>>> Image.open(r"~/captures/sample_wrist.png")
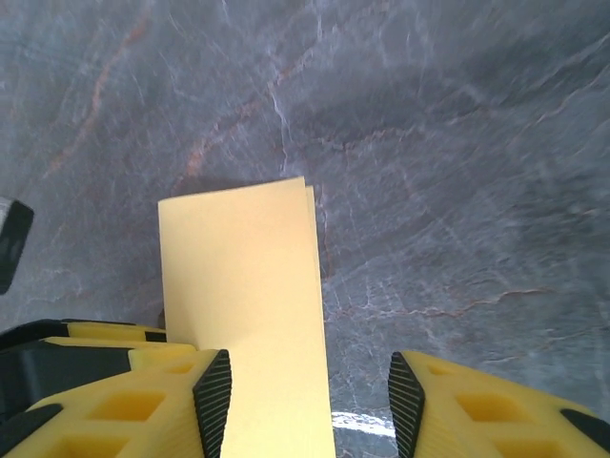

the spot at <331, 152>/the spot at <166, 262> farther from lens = The spot at <166, 262>.
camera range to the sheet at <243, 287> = 181 millimeters.
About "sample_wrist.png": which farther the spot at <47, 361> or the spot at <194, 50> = The spot at <194, 50>.
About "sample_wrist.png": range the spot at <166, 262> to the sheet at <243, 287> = 51 millimeters.
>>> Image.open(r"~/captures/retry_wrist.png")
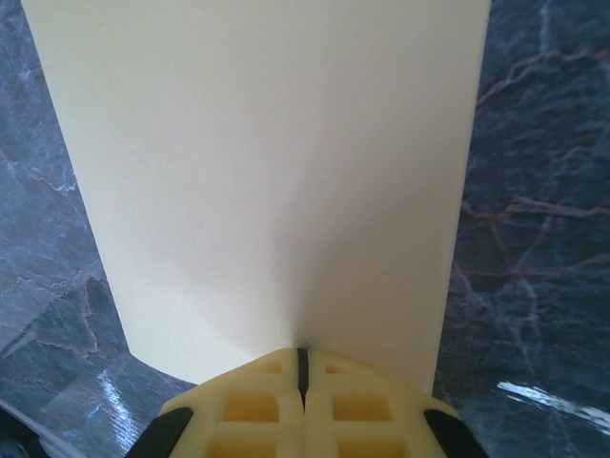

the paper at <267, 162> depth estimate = 71 millimeters.
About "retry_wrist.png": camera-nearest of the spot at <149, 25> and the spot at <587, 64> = The spot at <587, 64>.
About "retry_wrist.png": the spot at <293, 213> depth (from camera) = 74 millimeters.
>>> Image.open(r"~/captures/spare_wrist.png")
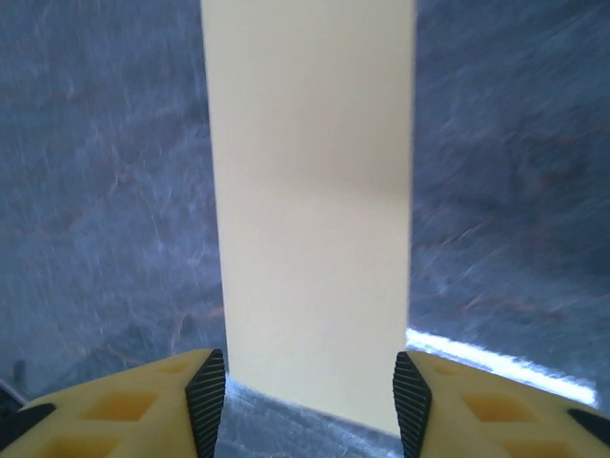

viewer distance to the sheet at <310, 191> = 157 millimeters.
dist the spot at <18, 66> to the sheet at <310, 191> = 257 millimeters.
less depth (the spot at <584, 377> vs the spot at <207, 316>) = The spot at <584, 377>.
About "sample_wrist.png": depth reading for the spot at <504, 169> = 124 millimeters.
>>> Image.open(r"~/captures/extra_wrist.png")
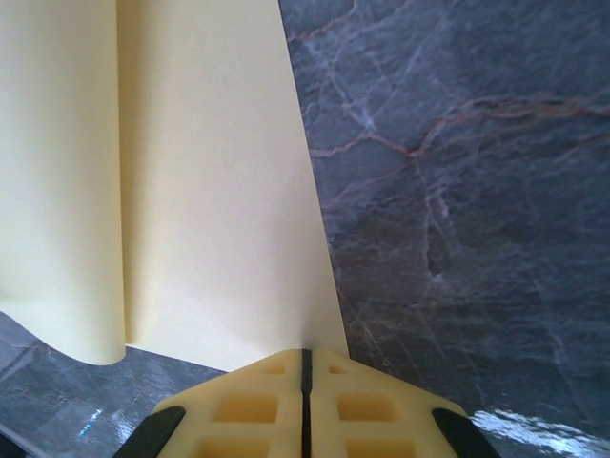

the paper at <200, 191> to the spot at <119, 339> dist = 73 millimeters.
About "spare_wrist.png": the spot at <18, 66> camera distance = 267 millimeters.
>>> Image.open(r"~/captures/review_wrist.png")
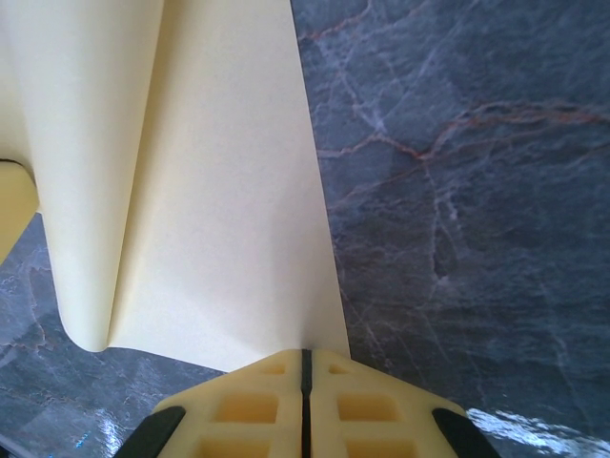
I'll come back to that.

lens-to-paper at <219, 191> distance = 83 millimeters.
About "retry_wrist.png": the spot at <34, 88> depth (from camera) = 95 millimeters.
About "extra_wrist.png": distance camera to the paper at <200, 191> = 86 millimeters.
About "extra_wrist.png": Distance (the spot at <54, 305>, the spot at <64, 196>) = 43 millimeters.
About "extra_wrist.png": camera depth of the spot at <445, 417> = 61 millimeters.
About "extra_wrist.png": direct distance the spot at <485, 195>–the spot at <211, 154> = 55 millimeters.
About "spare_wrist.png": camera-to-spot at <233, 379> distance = 206 millimeters.
